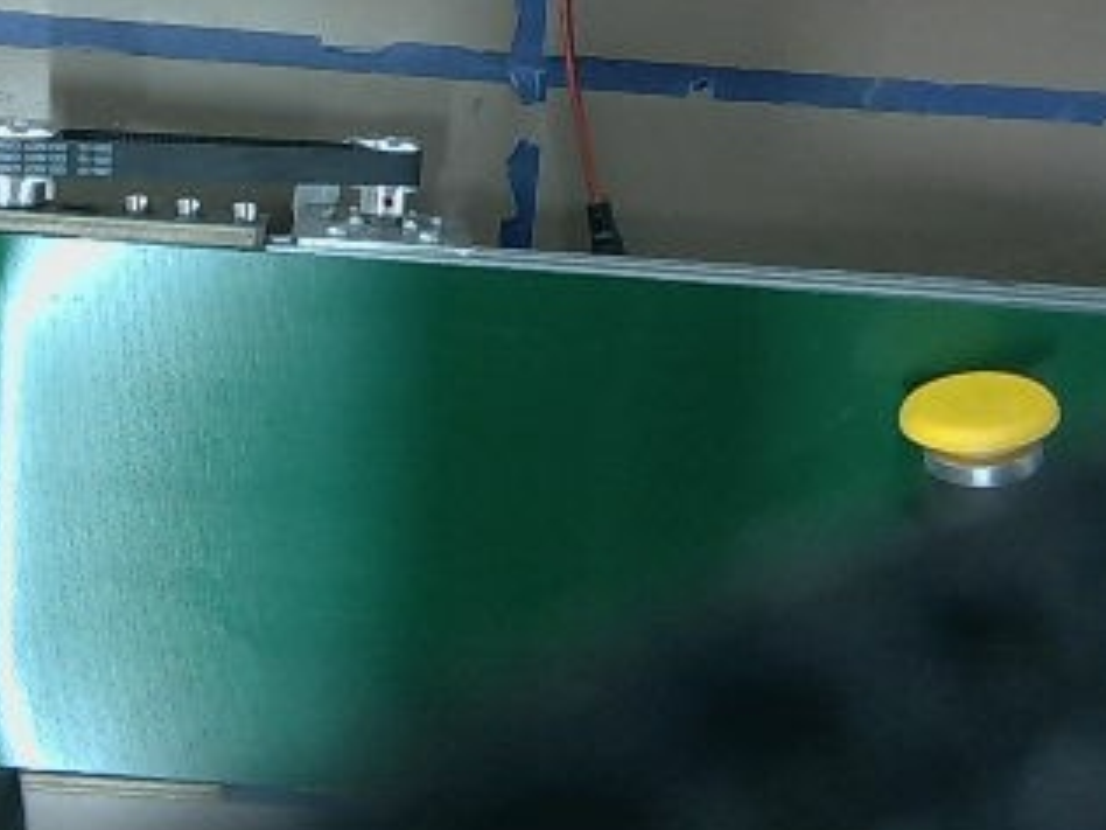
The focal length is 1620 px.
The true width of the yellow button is 2.3cm.
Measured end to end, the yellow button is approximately 3.9cm.
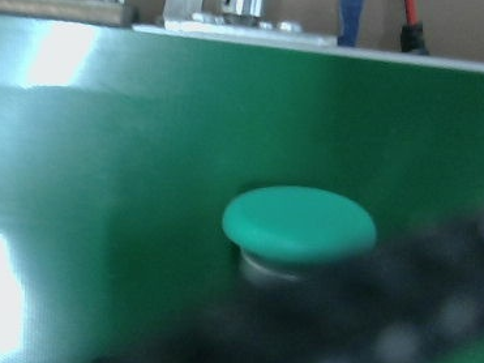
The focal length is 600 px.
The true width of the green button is 2.1cm.
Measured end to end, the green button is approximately 4.1cm.
